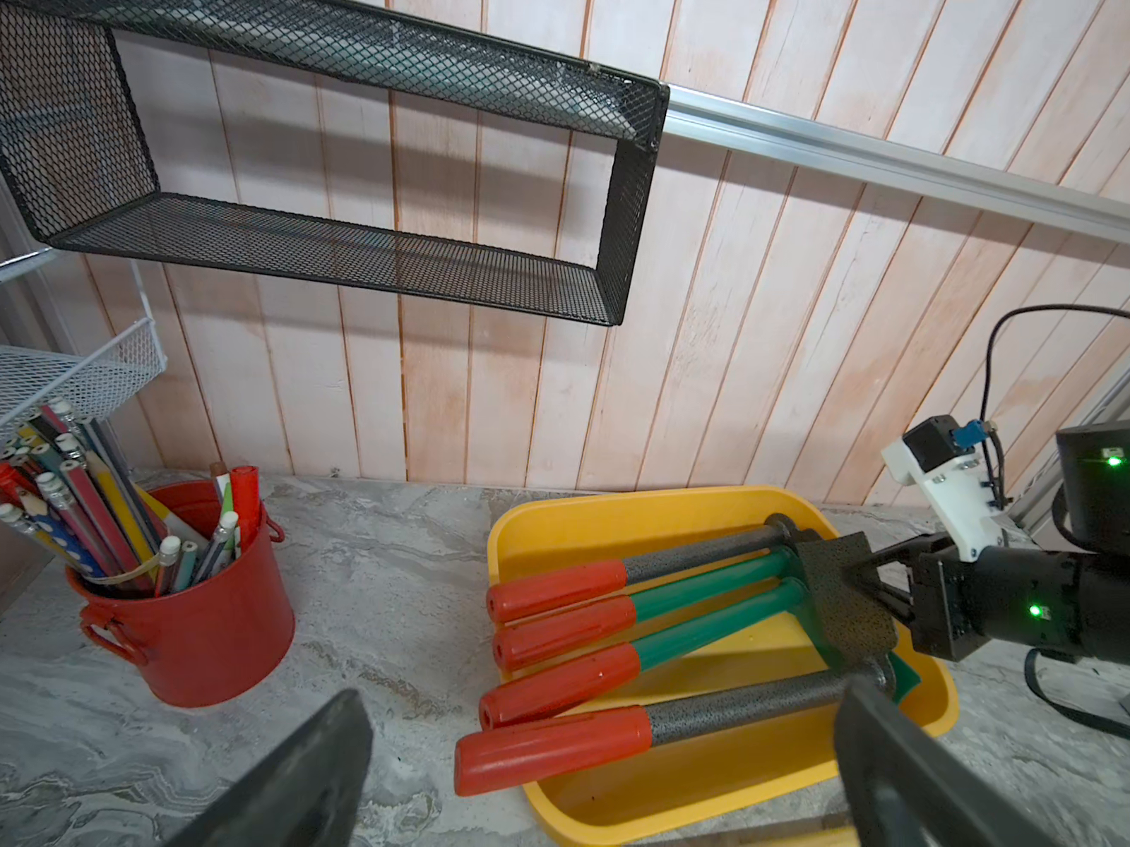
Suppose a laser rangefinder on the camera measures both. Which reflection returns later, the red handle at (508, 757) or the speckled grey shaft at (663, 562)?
The speckled grey shaft.
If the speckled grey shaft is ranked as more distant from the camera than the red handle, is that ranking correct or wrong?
Correct.
